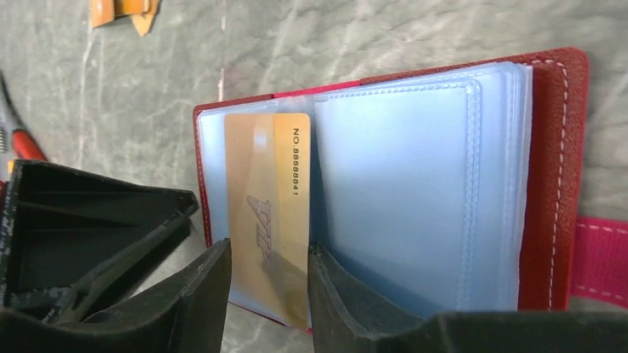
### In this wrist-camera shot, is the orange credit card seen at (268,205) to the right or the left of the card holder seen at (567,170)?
left

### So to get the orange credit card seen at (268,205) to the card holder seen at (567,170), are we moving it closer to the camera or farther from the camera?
closer

